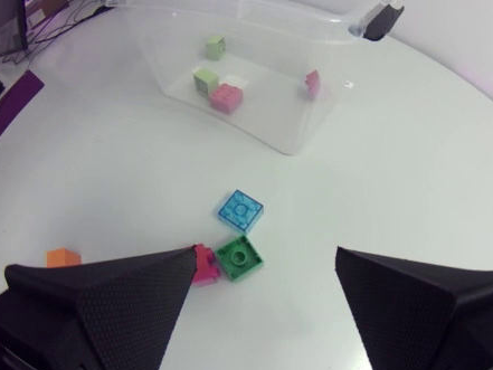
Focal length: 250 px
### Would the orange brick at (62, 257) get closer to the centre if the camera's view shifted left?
yes

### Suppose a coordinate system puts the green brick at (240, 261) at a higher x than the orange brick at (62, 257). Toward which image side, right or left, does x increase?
right

